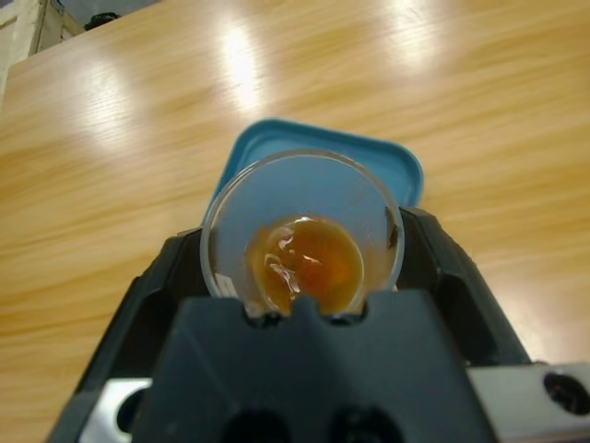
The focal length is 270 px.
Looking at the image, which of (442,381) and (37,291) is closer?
(442,381)

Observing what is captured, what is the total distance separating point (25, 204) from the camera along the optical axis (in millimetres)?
322

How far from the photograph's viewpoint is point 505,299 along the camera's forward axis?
20.1 centimetres

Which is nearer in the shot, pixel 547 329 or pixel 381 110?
pixel 547 329

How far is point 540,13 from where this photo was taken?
244 millimetres

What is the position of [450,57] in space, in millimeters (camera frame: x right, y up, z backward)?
(139, 169, -253)

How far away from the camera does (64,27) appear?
72.2 cm

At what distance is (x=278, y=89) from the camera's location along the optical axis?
0.930 feet

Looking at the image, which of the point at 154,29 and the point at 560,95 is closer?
the point at 560,95

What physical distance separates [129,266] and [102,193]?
9.5 centimetres

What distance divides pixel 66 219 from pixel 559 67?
510 mm

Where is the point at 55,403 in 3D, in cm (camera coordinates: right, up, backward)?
(-23.7, -15.9, -25.6)

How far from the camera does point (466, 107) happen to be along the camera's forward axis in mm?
239

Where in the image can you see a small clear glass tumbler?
[302,232]

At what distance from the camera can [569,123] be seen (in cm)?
21.9

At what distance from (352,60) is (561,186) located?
0.215 m

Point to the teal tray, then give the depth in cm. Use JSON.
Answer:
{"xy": [276, 143], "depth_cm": 26.8}

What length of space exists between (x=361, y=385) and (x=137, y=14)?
1.656ft

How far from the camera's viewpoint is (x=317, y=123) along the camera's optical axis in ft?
0.873
